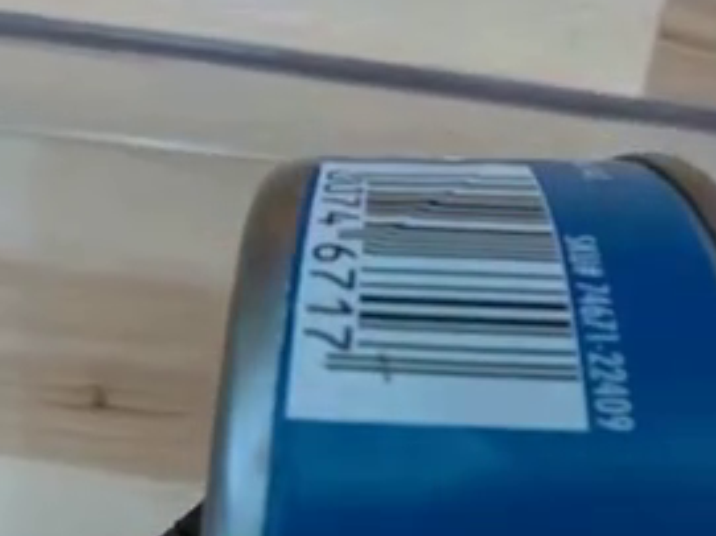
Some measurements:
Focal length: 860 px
[request] The blue can seen at (535, 479): less than 9 cm from camera?
[reply] yes
[request] How far apart, point to point, are the blue can seen at (535, 479) and the surface at (291, 444), in centimeters? Number only.
[reply] 1.7
[request] What distance is the surface at (516, 231) from the camera at, in centimeters? Number only.
[reply] 7.5
[request] Estimate the real-world distance between the surface at (712, 394) and the surface at (516, 231). [centimeters] Number only.
[reply] 2.1
[request] What's the range from the camera to the surface at (294, 455), in centimeters? Number only.
[reply] 6.0
[request] Does the camera see the surface at (125, 246) from a shorter distance than the surface at (291, 444)?
[reply] no
